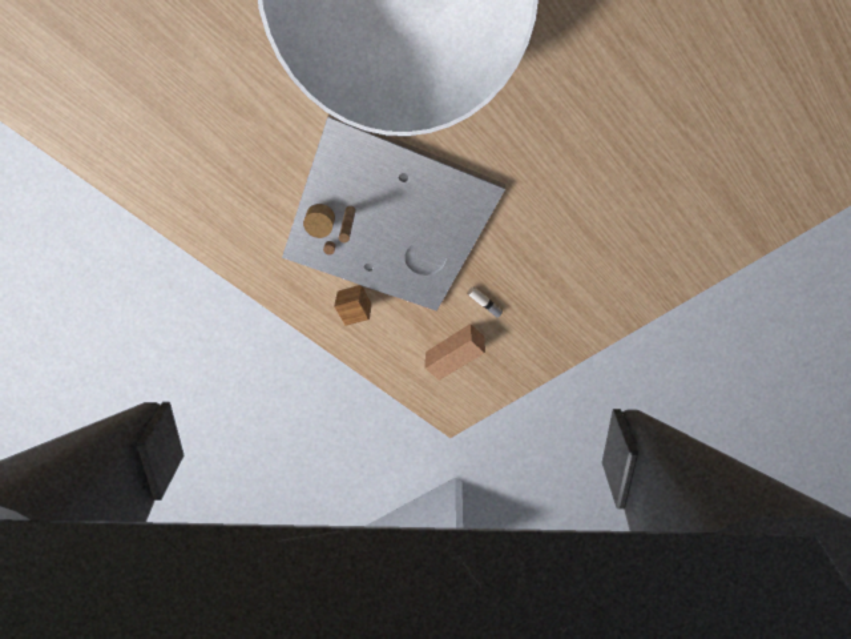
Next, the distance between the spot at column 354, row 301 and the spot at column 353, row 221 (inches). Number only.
4
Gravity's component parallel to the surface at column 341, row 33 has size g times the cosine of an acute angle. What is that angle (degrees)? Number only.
50
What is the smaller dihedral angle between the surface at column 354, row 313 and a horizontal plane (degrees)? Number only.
0
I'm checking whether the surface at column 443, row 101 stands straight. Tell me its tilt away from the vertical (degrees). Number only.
24
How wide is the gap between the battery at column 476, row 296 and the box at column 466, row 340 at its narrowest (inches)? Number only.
1
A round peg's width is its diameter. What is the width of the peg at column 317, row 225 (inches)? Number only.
1
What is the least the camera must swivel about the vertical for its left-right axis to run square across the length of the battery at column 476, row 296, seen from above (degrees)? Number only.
48
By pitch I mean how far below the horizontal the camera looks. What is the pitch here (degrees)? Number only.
50
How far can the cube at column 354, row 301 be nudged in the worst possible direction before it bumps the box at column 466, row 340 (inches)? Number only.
4
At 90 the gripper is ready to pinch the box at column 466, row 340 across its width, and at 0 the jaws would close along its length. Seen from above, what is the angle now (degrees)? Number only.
42
